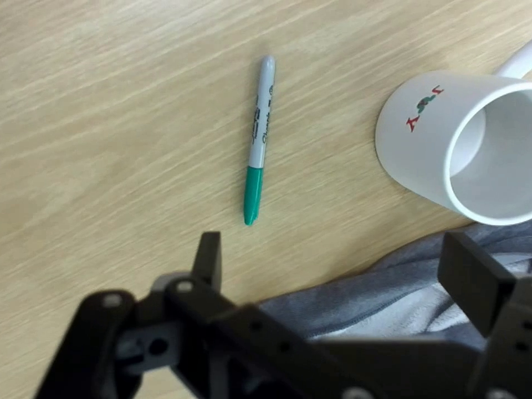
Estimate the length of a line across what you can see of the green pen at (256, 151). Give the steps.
Physical size: about 13.5 cm
Opposite edges: (248, 225), (268, 56)
Size in the image = sqrt((268 - 248)^2 + (225 - 56)^2) = 170 px
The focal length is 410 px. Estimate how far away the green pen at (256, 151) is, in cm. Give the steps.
Distance = focal length * physical size / size in the image = 410 * 13.5 / 170 = 32.6 cm
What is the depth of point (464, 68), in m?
0.330
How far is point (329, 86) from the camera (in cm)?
32.4
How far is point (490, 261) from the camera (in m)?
0.132
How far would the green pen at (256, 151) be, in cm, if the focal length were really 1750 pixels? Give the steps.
Distance = focal length * physical size / size in the image = 1750 * 13.5 / 170 = 139.0 cm
